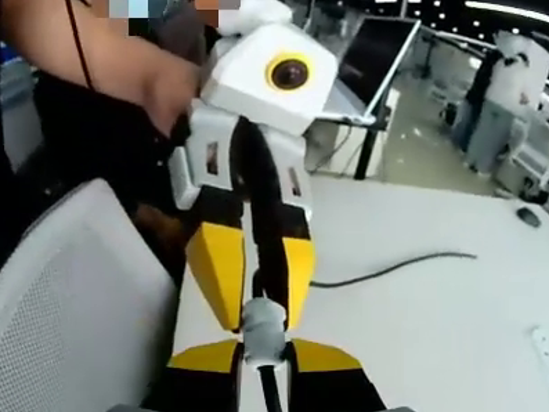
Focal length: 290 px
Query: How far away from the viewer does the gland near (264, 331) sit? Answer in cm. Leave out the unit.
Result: 11.1
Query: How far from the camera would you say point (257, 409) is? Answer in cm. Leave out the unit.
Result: 24.7
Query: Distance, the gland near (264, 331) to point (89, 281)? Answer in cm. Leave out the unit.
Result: 23.6
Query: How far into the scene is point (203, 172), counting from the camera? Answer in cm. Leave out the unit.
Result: 13.8
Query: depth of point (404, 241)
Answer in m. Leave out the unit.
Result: 0.509
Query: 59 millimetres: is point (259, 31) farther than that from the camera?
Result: Yes
